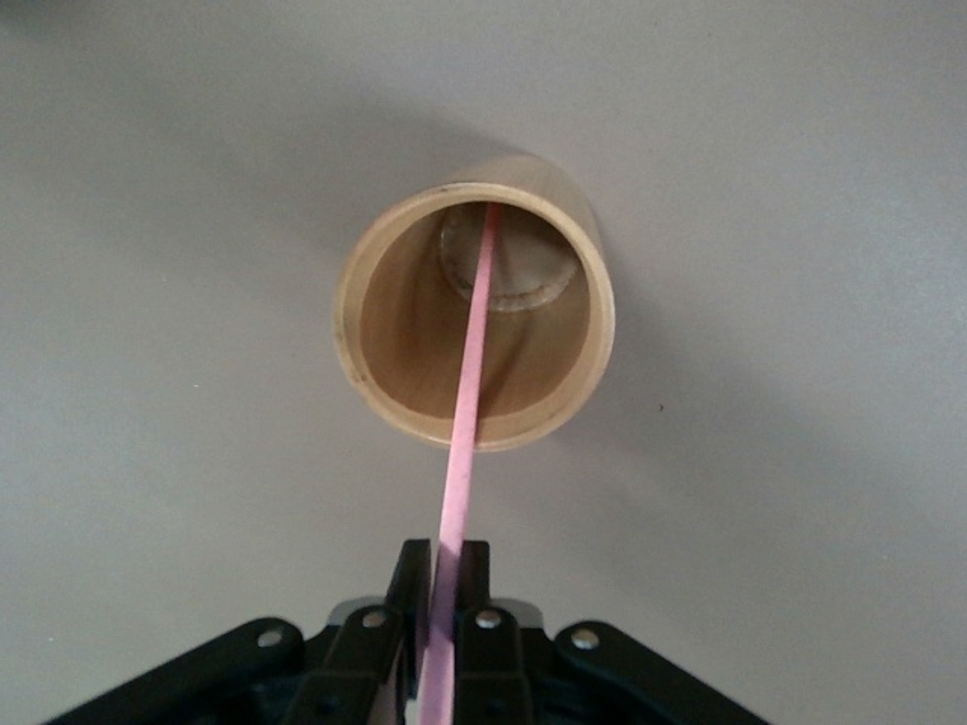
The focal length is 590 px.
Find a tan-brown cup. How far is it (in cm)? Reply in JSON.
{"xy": [414, 302], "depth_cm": 23.3}
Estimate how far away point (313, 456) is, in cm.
34.2
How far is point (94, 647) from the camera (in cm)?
43.7
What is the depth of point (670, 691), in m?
0.096
